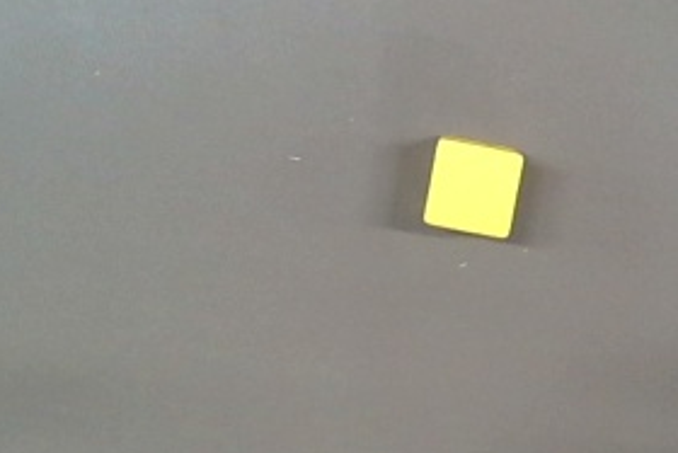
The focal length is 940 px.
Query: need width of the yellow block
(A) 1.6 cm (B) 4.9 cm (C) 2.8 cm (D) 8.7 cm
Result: B
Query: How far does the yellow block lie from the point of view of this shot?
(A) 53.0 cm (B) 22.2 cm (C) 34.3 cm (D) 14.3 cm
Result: A
